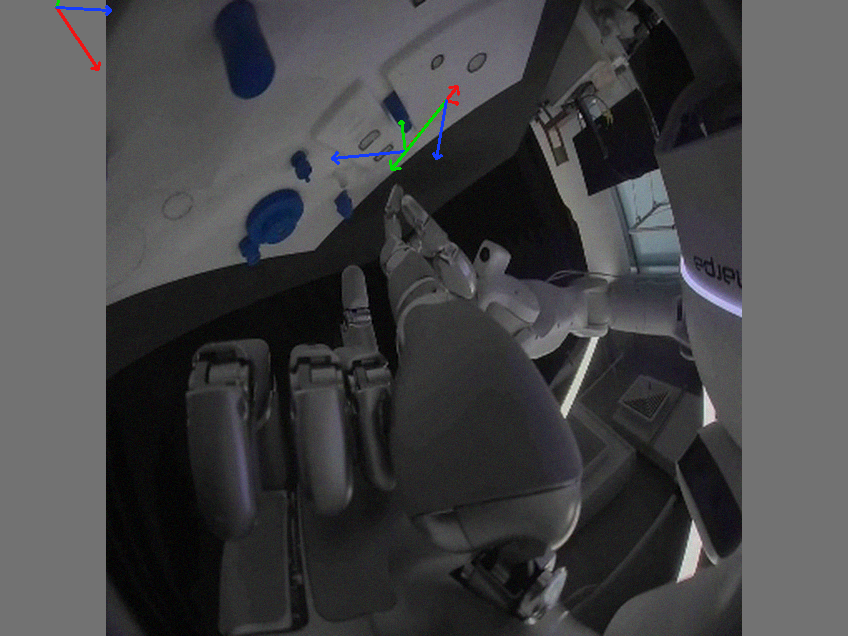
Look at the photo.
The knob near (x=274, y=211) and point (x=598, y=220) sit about 3439mm from each other.
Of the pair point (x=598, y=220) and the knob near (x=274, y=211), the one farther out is point (x=598, y=220).
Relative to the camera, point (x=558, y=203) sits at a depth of 1402mm.
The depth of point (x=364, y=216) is 379mm.
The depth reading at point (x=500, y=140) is 418mm.
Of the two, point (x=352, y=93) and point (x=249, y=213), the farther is point (x=249, y=213).
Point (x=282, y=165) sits 142mm from the camera.
